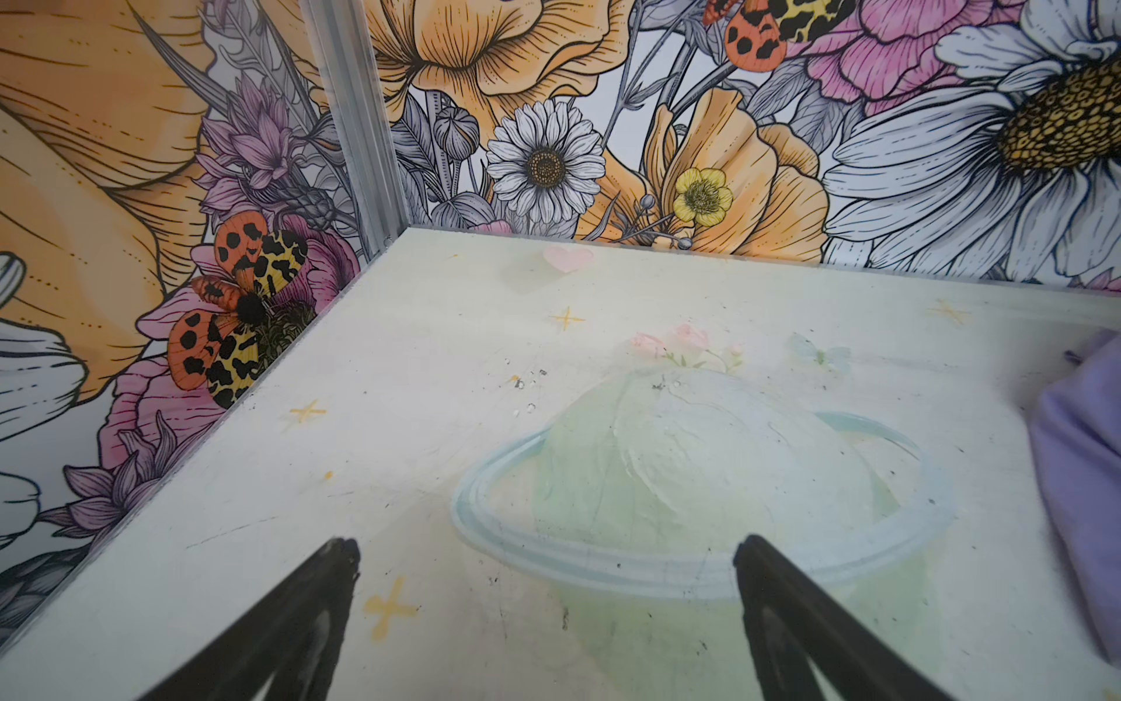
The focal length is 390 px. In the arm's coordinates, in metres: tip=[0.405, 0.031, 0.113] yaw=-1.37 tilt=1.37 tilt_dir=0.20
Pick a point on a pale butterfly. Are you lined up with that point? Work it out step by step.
Pale butterfly: pixel (831, 358)
Spot straight below the gripper: (542, 687)
Error right in the image ≈ 0.218 m
Error up in the image ≈ 0.178 m
Image right, in the arm's axes = (cos(yaw), sin(yaw)) = (cos(-1.37), sin(-1.37)) = (0.199, -0.980)
Image up, in the arm's axes = (-sin(yaw), cos(yaw)) = (0.980, 0.199)
Move = error right * image right + error up * image up = 0.218 * (0.199, -0.980) + 0.178 * (0.980, 0.199) = (0.218, -0.178) m
Goal = tip + move = (0.405, 0.031) + (0.218, -0.178) = (0.623, -0.147) m
Length of the move = sqrt(0.218^2 + (-0.178)^2) = 0.281 m
Lined up (within 0.02 m)? 0.281 >= 0.02, so no
